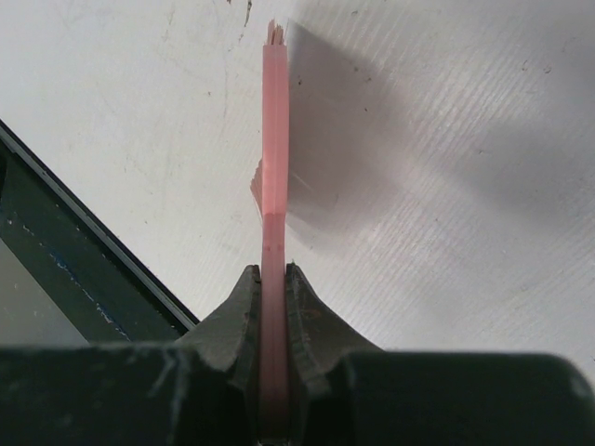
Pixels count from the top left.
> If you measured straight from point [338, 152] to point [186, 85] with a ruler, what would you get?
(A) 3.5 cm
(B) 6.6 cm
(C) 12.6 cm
(C)
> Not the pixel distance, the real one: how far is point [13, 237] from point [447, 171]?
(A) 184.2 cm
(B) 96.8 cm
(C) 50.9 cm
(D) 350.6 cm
(C)
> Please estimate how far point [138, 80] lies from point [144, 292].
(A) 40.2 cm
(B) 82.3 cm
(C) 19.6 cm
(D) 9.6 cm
(C)
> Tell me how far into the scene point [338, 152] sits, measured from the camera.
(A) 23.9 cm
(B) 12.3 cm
(A)
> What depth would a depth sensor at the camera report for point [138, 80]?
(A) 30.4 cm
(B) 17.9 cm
(A)
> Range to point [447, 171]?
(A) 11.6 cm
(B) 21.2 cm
(B)
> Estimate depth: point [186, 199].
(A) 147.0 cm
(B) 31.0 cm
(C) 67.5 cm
(B)
